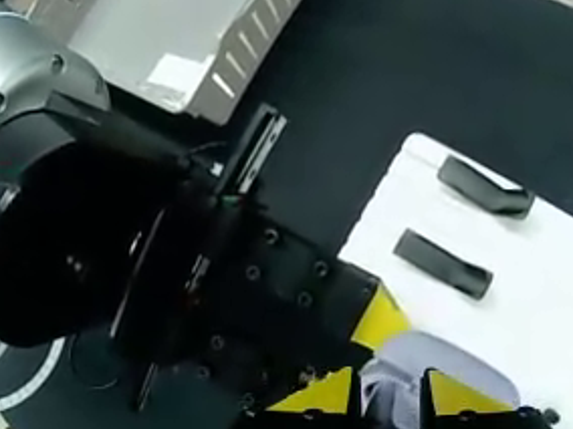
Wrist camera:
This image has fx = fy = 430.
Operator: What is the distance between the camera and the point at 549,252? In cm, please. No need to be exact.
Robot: approximately 26 centimeters
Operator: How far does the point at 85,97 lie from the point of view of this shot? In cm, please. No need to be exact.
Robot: approximately 19 centimeters
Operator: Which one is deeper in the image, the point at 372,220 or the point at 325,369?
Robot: the point at 372,220
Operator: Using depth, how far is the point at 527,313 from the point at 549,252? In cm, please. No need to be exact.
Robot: approximately 5 centimeters
